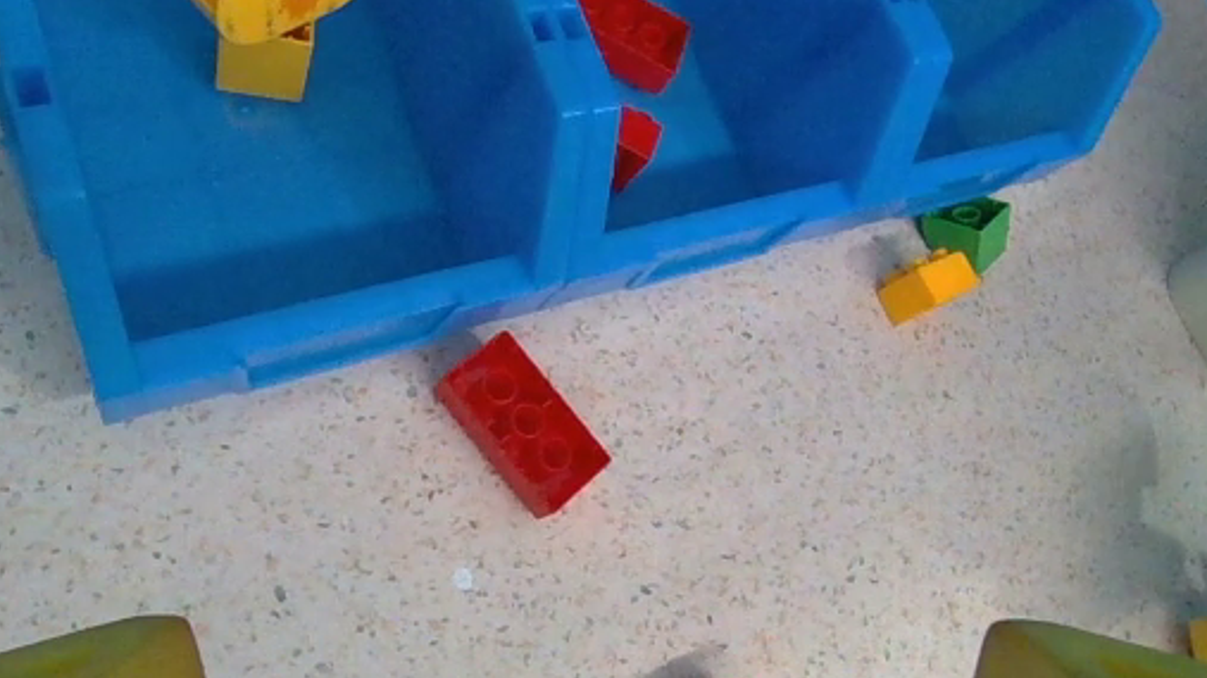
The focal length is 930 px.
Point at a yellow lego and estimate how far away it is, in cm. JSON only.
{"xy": [929, 284], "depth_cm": 42.9}
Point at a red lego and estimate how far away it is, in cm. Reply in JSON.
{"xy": [501, 396], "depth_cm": 34.3}
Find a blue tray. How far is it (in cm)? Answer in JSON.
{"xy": [917, 39], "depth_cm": 35.0}
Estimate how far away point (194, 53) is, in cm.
35.9
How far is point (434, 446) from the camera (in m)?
0.348
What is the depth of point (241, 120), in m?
0.357
